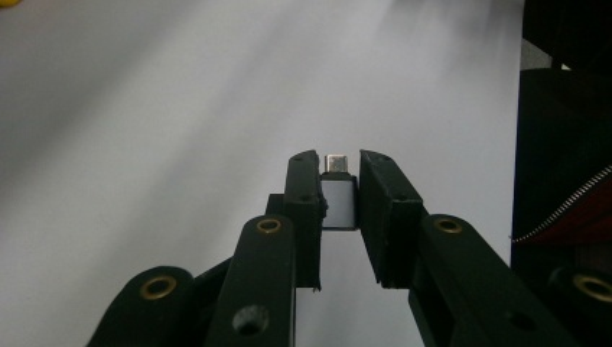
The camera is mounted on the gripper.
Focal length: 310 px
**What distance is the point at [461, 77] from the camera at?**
Around 25 cm

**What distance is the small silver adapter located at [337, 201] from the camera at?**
Around 10 cm

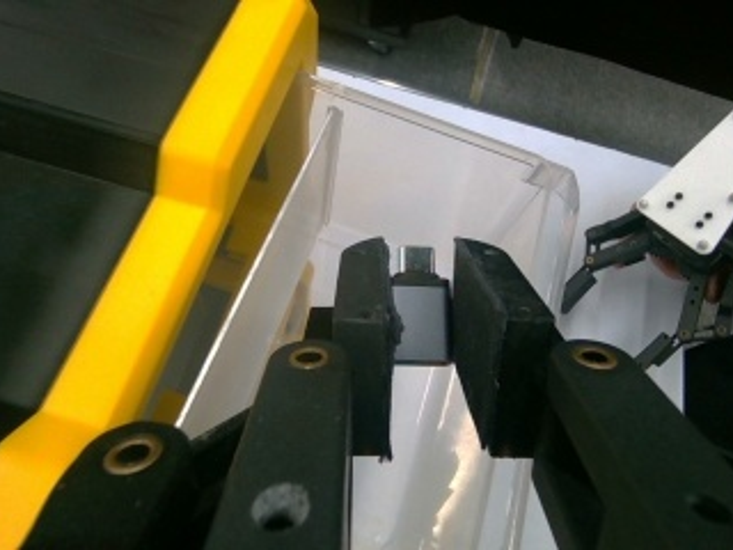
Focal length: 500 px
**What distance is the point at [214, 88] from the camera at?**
Around 12 cm

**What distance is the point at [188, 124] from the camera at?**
Around 12 cm

